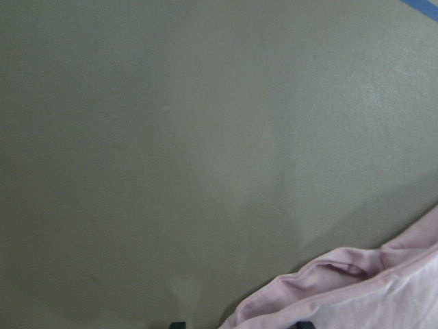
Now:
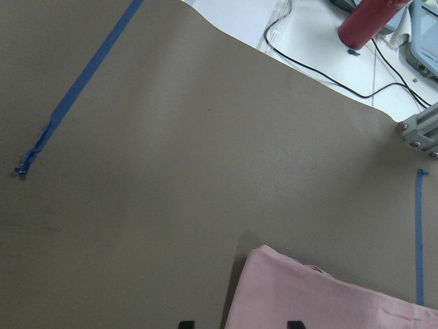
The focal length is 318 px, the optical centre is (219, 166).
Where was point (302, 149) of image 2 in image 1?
out of view
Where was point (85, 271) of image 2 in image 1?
out of view
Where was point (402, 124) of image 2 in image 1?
out of view
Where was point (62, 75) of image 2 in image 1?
out of view
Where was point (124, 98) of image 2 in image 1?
out of view
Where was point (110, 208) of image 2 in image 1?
out of view
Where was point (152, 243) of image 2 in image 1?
out of view
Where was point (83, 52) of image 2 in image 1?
out of view
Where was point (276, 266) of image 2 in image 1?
out of view
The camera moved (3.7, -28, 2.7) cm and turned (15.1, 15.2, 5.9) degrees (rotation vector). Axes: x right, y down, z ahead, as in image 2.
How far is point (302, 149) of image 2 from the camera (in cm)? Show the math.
Match in image 1: out of view, so can't triangulate
Depth by eye ≈ 35.9 cm
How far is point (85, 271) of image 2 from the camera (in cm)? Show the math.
Match in image 1: out of view, so can't triangulate
Depth by eye ≈ 23.9 cm
